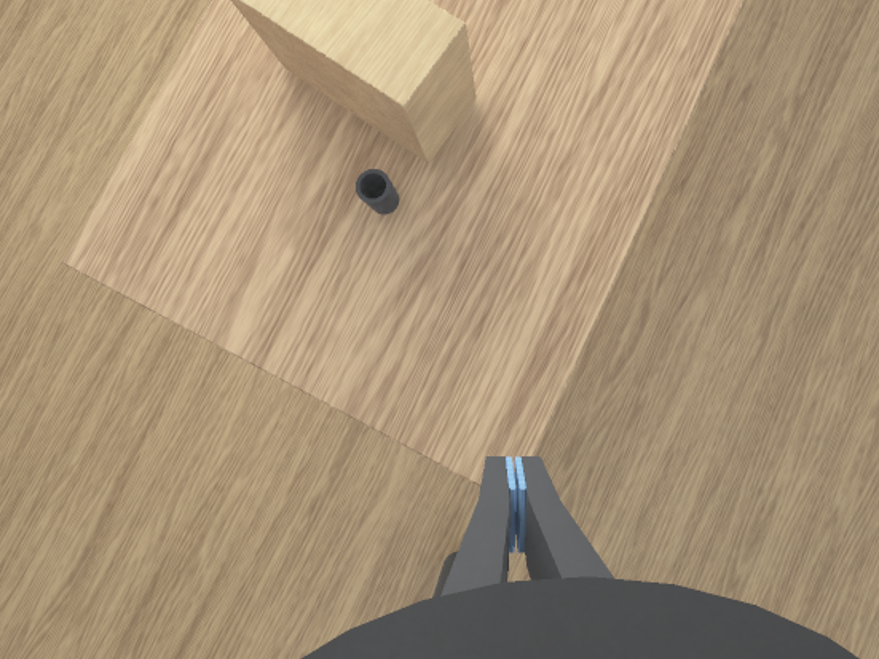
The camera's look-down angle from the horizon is 82 degrees.
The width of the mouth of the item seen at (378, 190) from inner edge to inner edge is 1 inch.
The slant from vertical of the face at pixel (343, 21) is 90 degrees.
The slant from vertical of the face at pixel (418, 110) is 0 degrees.
